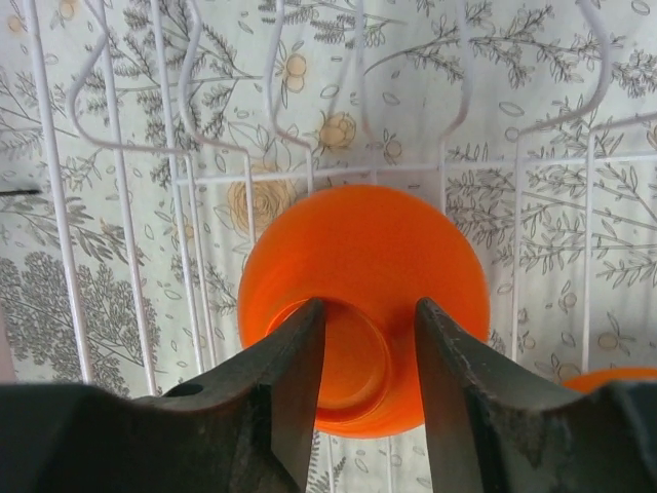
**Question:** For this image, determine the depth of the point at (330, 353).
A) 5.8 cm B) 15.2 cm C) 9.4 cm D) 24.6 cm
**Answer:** B

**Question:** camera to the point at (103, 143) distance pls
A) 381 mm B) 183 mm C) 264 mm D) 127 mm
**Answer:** C

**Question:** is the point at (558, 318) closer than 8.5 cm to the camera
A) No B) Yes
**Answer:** A

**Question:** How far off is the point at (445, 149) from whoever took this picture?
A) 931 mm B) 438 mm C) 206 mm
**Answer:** C

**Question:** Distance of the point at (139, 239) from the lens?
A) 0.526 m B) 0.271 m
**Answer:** B

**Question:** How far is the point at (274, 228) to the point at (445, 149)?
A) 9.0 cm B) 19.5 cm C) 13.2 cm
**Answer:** A

